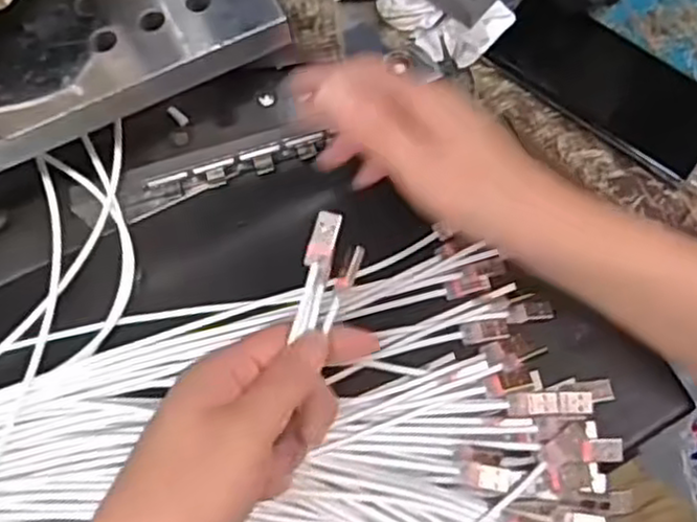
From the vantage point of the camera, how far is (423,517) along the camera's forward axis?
395 millimetres

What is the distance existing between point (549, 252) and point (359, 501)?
0.525 feet

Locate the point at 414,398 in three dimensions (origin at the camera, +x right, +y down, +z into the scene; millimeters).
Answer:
(37, 73, 416)

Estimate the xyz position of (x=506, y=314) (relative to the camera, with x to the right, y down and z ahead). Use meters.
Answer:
(0.092, 0.031, 0.434)

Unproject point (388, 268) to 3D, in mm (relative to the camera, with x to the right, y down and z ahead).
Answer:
(25, 4, 457)

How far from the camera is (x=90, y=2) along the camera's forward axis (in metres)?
0.385

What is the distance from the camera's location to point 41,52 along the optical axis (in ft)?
1.257

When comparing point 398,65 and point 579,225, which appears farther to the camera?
point 398,65

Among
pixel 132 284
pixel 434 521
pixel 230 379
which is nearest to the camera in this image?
pixel 230 379

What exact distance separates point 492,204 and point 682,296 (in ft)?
0.370

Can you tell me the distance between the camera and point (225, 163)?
1.554 feet

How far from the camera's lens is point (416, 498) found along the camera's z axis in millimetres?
399

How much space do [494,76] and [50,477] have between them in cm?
34.6

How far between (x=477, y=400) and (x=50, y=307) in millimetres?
232

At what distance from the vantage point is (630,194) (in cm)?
45.3

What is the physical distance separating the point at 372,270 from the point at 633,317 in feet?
0.507

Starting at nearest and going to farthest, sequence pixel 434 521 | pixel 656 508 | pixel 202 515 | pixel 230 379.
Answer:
pixel 202 515 → pixel 230 379 → pixel 434 521 → pixel 656 508

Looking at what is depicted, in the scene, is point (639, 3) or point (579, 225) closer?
point (579, 225)

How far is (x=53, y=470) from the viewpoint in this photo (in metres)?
0.421

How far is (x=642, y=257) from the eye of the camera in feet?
1.212

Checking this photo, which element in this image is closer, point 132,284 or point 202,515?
point 202,515

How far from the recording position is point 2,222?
49.2 cm

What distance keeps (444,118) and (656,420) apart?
0.221 metres
